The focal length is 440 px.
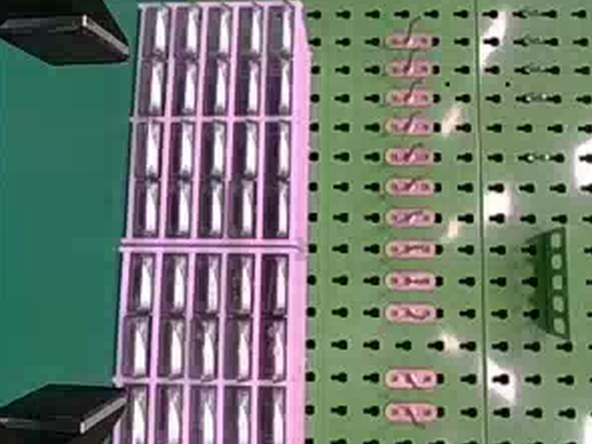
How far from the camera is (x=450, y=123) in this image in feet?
2.262

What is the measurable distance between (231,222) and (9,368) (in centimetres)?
26.7

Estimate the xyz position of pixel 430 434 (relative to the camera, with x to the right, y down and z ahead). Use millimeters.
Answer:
(205, 325, 638)

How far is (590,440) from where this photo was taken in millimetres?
605

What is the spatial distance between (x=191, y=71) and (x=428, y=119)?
1.217 ft

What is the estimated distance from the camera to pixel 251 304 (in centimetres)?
54.1

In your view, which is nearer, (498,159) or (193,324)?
(193,324)

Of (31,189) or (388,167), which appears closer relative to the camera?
(31,189)

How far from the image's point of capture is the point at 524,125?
0.678 meters

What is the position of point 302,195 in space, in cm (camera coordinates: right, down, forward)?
(1.0, -3.8, 63.0)

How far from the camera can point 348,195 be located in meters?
0.698

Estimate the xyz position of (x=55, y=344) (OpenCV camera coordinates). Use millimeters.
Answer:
(-241, 124, 459)

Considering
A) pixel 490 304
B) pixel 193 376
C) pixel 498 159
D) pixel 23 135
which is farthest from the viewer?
pixel 498 159

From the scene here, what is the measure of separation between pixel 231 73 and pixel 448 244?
40.8 cm

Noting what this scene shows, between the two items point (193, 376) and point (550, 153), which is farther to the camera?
point (550, 153)

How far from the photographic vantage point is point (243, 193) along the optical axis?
0.551 meters

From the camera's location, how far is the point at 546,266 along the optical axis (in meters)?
0.621

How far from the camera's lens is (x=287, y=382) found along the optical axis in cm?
53.0

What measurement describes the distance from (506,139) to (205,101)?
0.470m

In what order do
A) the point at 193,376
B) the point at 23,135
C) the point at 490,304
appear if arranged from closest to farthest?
the point at 23,135
the point at 193,376
the point at 490,304

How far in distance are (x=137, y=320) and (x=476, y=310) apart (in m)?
0.485

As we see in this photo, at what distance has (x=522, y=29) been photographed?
69.2 centimetres

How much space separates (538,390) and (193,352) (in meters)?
0.511
